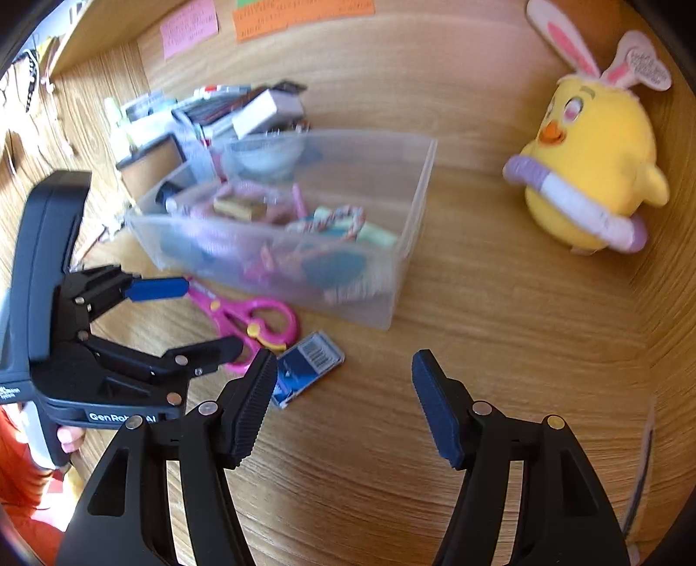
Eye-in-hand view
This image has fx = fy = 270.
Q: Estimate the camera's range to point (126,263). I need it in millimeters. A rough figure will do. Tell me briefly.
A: About 272 mm.
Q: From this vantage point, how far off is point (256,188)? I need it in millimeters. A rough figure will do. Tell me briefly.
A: About 253 mm.
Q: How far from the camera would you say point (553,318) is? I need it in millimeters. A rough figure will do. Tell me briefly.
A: 157 mm or so.
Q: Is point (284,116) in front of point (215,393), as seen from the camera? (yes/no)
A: No
